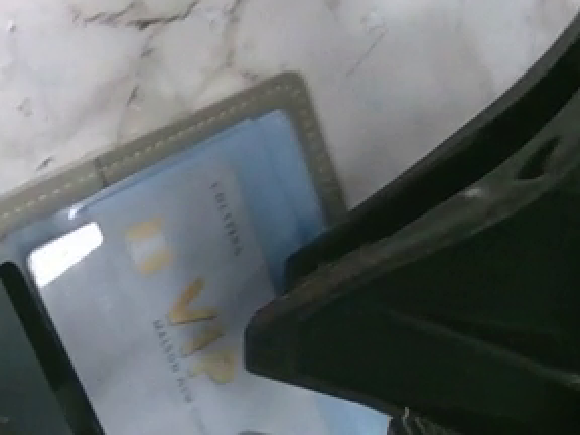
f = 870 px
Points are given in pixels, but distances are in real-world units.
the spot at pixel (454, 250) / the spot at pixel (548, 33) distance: 13.8 centimetres
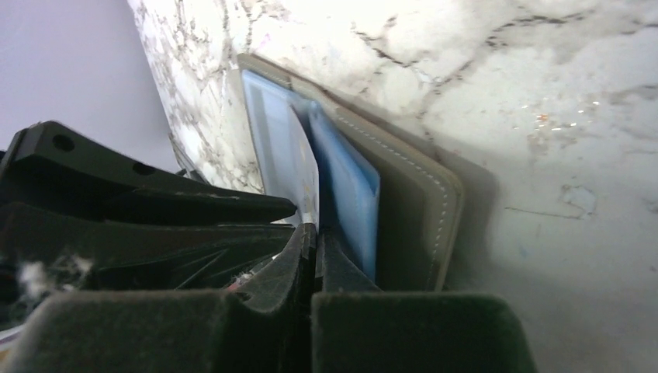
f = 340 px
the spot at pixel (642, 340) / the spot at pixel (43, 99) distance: 77.9 centimetres
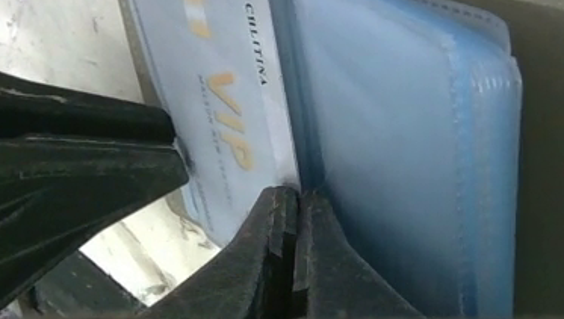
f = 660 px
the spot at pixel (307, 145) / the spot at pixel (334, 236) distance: 3.6 centimetres
